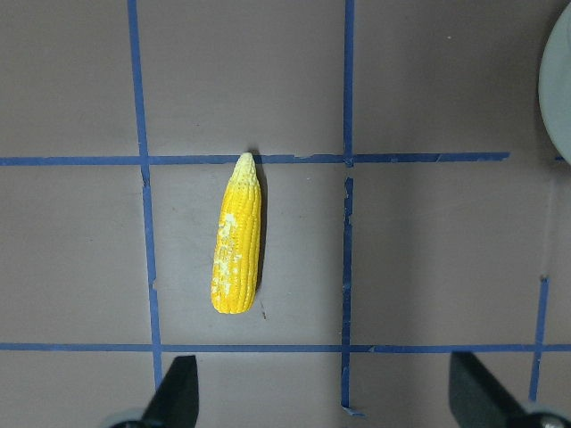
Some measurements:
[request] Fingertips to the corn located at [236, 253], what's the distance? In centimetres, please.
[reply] 31.3 cm.
